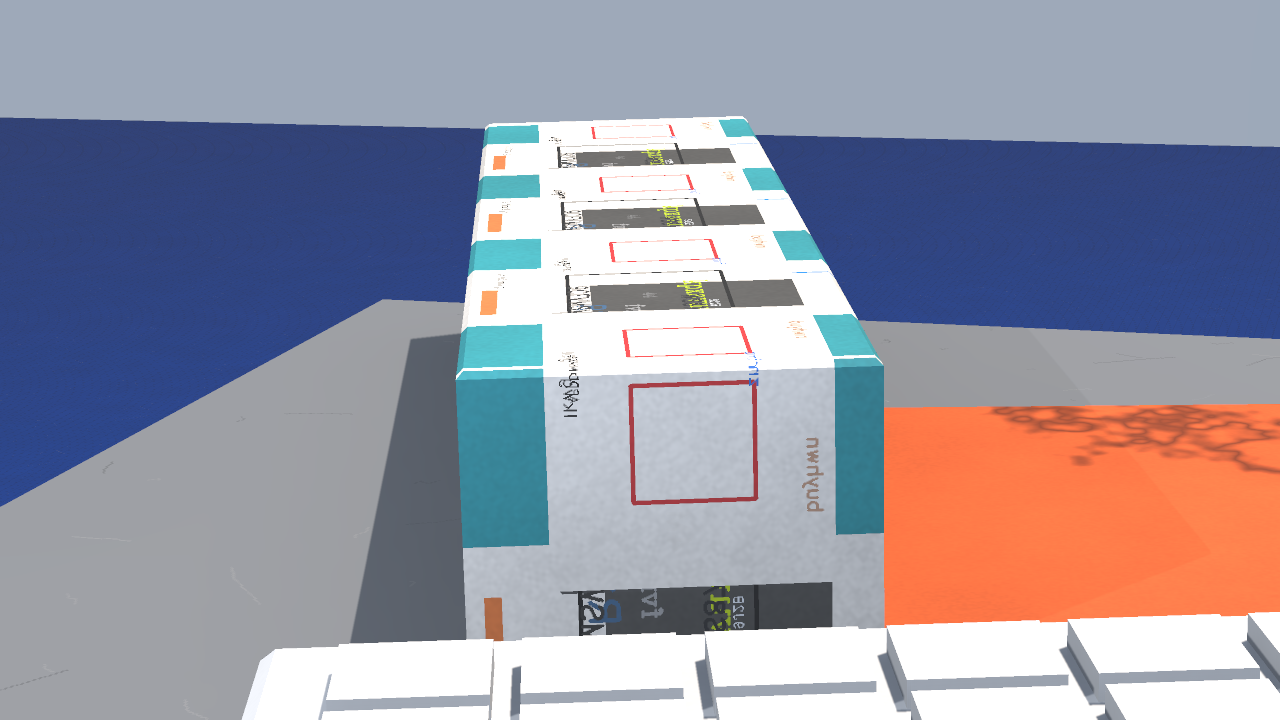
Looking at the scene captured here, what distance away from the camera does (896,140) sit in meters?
4.720

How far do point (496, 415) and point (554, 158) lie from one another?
148 mm

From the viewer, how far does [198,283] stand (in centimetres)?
362.5

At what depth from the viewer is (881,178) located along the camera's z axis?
14.200 feet

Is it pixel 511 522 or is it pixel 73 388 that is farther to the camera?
pixel 73 388

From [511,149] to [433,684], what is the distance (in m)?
0.200

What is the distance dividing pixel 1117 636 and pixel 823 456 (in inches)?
1.72

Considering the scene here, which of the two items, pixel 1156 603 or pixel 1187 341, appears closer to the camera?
pixel 1156 603

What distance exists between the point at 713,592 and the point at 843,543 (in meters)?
0.016

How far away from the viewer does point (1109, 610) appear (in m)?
0.321

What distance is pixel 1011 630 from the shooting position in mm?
267

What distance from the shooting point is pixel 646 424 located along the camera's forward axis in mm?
291

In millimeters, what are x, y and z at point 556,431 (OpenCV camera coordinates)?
(-9, 8, 291)

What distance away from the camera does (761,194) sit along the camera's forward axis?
395mm

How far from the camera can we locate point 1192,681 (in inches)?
9.90

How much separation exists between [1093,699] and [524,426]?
0.238 feet

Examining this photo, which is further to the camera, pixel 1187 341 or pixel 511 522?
pixel 1187 341

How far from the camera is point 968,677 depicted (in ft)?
0.834

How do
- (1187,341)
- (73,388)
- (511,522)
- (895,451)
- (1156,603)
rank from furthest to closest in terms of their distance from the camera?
(73,388) → (1187,341) → (895,451) → (1156,603) → (511,522)

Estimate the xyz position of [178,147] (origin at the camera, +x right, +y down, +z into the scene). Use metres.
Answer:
(-0.867, -0.399, 4.846)

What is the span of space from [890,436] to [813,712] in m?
0.159

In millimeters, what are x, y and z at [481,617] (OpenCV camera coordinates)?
(-18, 30, 296)

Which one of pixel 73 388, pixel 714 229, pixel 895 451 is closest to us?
pixel 714 229
